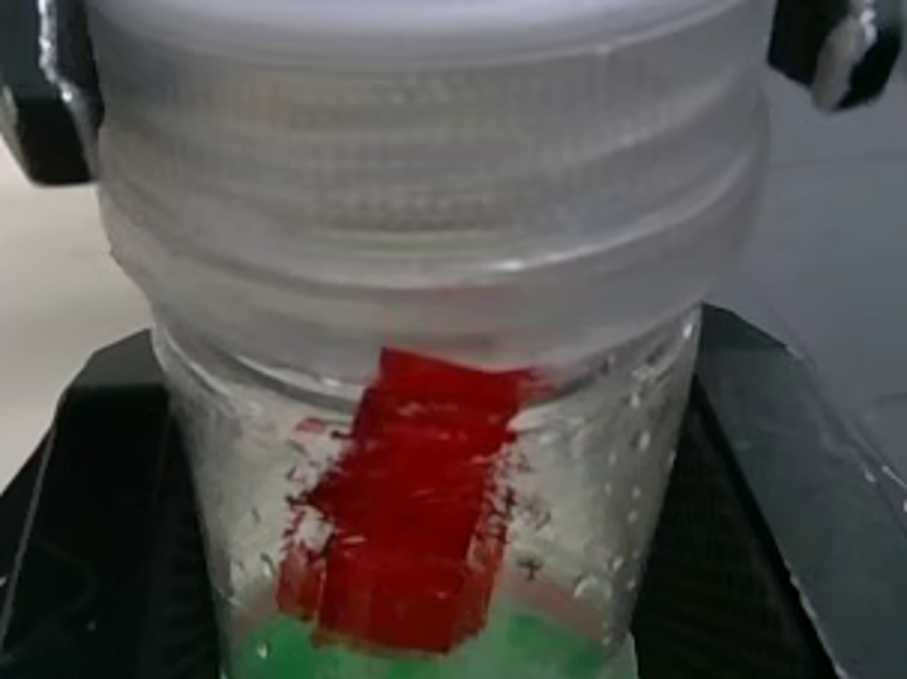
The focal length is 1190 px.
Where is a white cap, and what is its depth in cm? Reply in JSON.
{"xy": [432, 49], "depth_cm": 5.1}
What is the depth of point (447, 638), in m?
0.065
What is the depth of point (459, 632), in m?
0.065
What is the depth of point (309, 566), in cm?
6.5
